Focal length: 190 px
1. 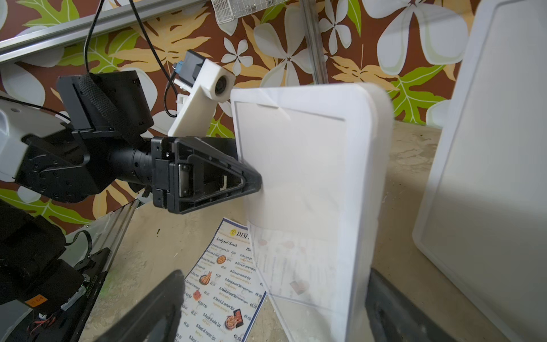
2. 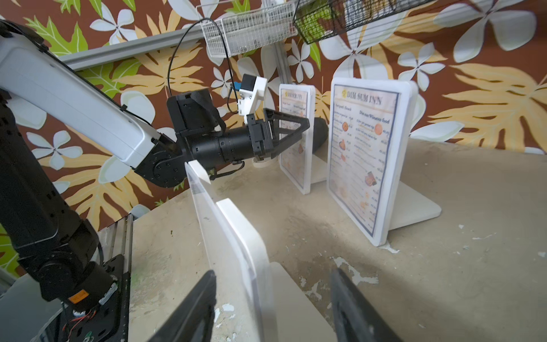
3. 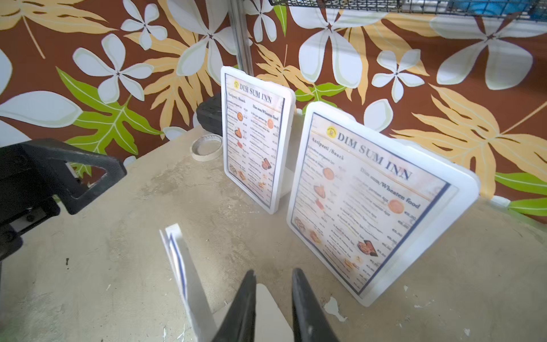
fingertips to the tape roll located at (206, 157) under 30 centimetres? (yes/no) No
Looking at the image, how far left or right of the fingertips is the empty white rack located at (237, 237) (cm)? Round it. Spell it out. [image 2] Left two centimetres
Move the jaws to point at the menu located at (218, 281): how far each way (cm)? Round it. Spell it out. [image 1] Left eight centimetres / down seventeen centimetres
